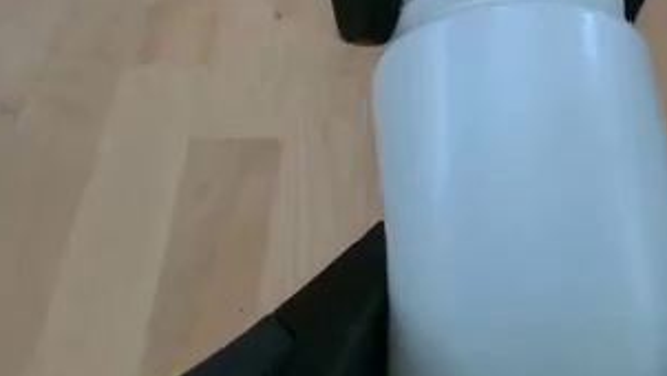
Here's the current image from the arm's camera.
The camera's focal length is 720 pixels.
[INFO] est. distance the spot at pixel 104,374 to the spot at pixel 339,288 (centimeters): 28
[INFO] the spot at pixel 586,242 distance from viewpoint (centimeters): 7
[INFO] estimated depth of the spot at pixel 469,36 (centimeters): 8
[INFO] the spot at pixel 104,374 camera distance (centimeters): 33
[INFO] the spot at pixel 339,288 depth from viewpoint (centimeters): 8
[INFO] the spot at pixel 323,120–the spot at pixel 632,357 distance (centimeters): 34
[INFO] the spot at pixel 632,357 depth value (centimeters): 7
